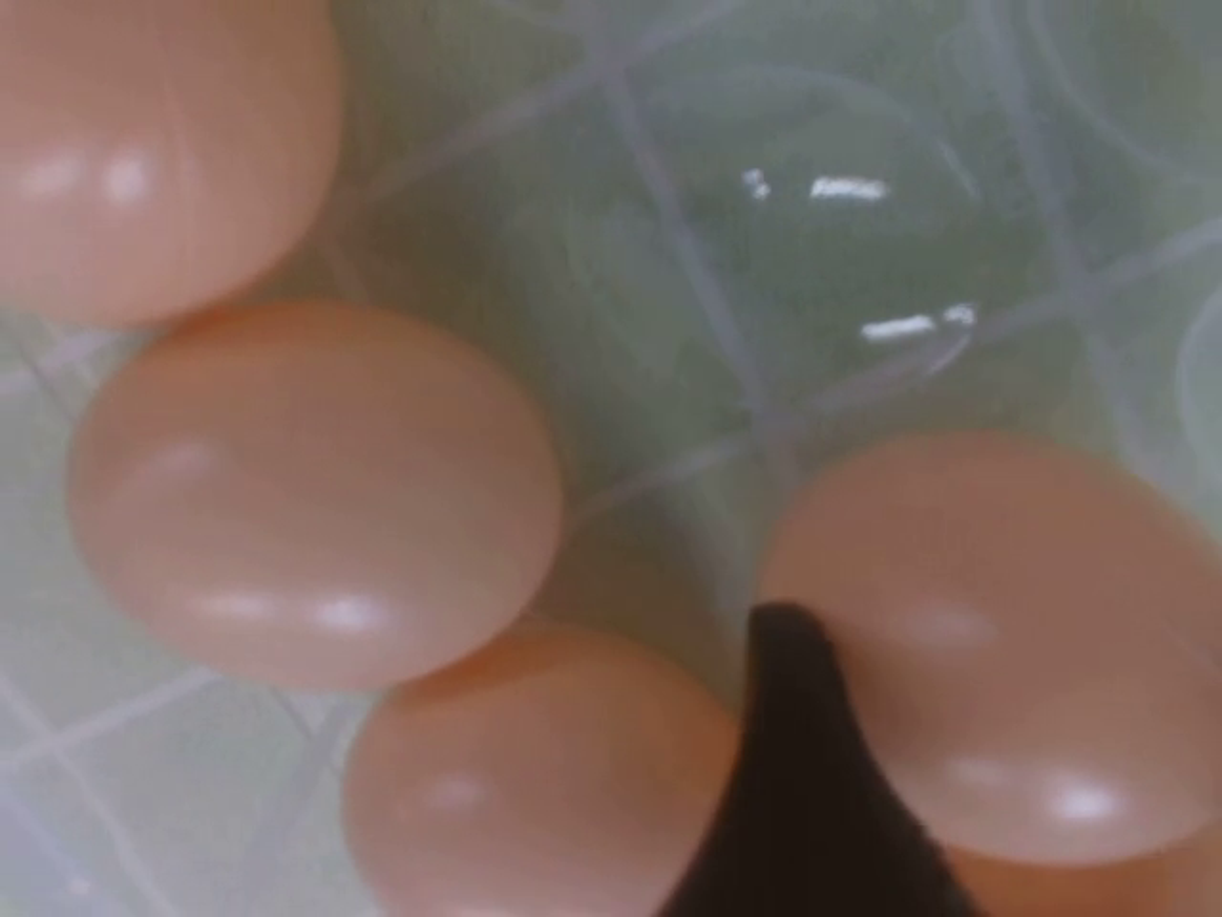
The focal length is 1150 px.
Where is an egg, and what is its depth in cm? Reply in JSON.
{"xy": [316, 488], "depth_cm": 12.0}
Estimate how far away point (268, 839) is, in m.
0.186
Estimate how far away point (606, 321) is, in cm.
15.1
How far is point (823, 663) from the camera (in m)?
0.098
